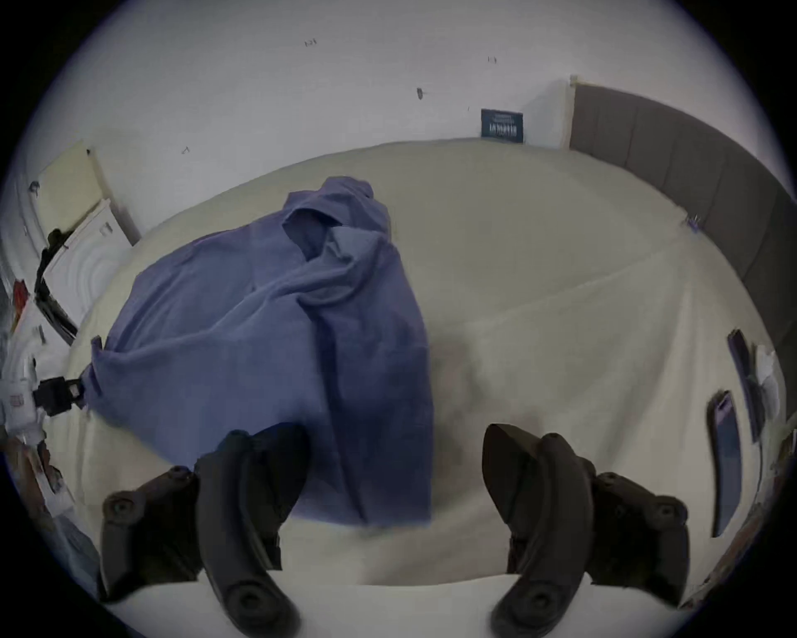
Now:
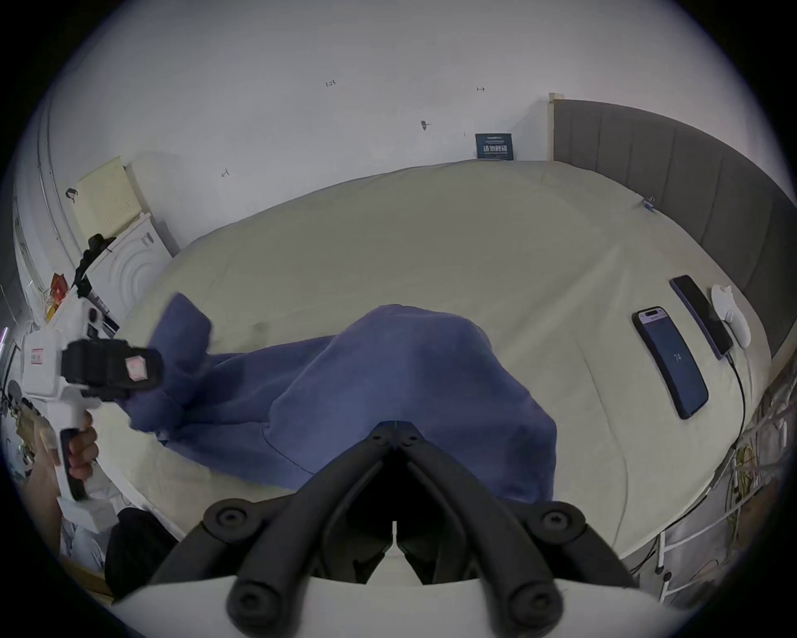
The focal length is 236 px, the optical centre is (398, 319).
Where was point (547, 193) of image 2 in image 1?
[584, 189]
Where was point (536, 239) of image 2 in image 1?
[596, 267]
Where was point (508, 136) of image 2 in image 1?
[519, 116]
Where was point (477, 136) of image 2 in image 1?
[483, 112]
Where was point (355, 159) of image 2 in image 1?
[334, 130]
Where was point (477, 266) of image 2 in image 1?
[517, 320]
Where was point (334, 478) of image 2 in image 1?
on the gripper
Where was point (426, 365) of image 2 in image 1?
moved
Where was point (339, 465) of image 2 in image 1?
on the gripper
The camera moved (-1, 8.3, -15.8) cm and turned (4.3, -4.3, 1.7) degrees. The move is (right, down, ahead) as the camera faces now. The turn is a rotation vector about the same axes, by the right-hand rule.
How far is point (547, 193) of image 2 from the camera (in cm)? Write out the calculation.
In image 1: (584, 189)
Lens distortion: too large to triangulate
Depth by eye ≈ 44.8 cm
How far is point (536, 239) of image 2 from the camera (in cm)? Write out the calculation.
In image 1: (596, 267)
Lens distortion: too large to triangulate
Depth by eye ≈ 32.7 cm
